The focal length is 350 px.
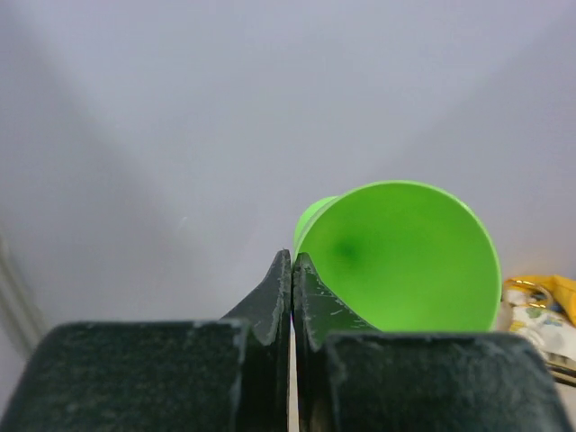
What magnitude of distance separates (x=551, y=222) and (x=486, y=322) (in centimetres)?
72.0

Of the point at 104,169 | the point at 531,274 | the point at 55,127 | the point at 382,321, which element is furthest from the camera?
the point at 531,274

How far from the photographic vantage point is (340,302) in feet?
0.305

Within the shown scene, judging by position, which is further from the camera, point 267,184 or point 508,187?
point 508,187

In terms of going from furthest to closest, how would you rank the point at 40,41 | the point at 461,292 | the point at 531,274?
the point at 531,274 → the point at 40,41 → the point at 461,292

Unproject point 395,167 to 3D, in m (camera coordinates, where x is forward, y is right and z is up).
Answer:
(0.558, 0.163, 0.077)

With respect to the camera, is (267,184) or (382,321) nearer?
(382,321)

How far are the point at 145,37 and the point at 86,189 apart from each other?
215 millimetres

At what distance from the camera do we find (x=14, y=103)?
40.0 cm

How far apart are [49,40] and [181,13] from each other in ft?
0.468

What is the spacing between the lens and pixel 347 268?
0.204 m

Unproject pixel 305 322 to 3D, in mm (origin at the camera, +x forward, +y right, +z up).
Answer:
(78, 3, -23)

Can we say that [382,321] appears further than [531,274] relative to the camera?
No

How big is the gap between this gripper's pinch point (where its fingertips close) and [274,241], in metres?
0.440

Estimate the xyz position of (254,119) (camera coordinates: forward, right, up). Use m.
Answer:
(0.470, -0.051, 0.130)

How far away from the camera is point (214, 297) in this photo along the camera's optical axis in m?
0.623

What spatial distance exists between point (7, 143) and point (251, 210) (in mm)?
318

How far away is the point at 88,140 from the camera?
0.440 m

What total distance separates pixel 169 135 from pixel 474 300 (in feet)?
1.367

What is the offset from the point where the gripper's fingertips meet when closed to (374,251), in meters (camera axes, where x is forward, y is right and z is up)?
(0.045, 0.044, 0.000)

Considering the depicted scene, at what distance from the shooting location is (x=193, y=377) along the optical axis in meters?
0.031

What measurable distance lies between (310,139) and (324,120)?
3.3 centimetres

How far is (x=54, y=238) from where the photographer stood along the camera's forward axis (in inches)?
19.69

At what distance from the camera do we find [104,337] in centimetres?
3.4

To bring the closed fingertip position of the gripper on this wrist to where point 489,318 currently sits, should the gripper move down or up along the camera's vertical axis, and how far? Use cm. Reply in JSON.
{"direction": "down", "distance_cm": 2.0}

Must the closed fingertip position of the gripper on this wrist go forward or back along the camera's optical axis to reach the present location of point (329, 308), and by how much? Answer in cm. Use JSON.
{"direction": "back", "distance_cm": 6.1}

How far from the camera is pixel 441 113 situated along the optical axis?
0.524 metres
